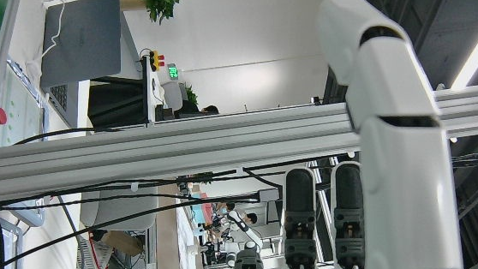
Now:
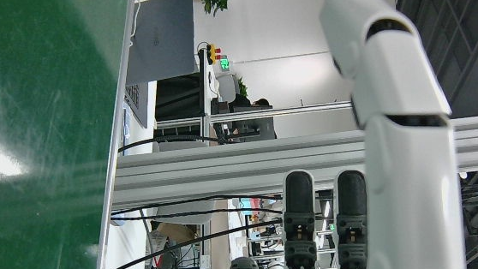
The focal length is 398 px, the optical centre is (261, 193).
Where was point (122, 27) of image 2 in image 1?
[1, 9]
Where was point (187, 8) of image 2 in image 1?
[112, 9]
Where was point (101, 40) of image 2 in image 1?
out of view
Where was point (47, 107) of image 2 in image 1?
out of view
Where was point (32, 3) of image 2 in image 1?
out of view
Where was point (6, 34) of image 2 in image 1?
out of view
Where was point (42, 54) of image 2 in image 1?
out of view
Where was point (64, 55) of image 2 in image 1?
out of view
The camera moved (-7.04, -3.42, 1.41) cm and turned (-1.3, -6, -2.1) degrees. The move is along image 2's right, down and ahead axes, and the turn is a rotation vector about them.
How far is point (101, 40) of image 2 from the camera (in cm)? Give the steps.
Match in image 1: out of view, so can't triangulate
Depth by eye ≈ 32.6 cm
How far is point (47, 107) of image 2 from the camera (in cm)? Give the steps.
Match in image 1: out of view, so can't triangulate
Depth by eye ≈ 22.7 cm
